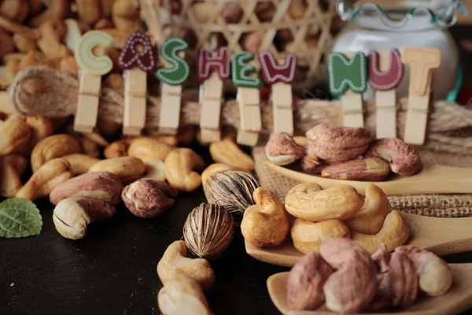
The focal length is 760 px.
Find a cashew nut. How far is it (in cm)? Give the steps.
Pixel: (79, 215)
Endpoints: (54, 224), (112, 205)
Size in the image = sqrt((112 - 54)**2 + (224 - 205)**2) = 61 px
True size ~ 2.3 cm
Depth = focal length * true size / size in the image = 760 * 2.3 / 61 = 28.7 cm
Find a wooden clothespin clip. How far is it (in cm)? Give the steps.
Pixel: (135, 81)
Endpoints: (132, 135), (138, 31)
Size in the image = sqrt((138 - 132)**2 + (135 - 31)**2) = 104 px
True size ~ 4.9 cm
Depth = focal length * true size / size in the image = 760 * 4.9 / 104 = 35.8 cm
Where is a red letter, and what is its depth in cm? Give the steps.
Pixel: (386, 75)
Endpoints: (381, 90), (392, 49)
Size in the image = sqrt((392 - 381)**2 + (90 - 49)**2) = 42 px
True size ~ 2.0 cm
Depth = focal length * true size / size in the image = 760 * 2.0 / 42 = 36.2 cm
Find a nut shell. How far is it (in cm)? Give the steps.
Pixel: (208, 231)
Endpoints: (202, 257), (214, 205)
Size in the image = sqrt((214 - 202)**2 + (257 - 205)**2) = 53 px
True size ~ 2.0 cm
Depth = focal length * true size / size in the image = 760 * 2.0 / 53 = 28.7 cm
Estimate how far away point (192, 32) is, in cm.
40.1
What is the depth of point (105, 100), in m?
0.361
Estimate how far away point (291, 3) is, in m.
0.394
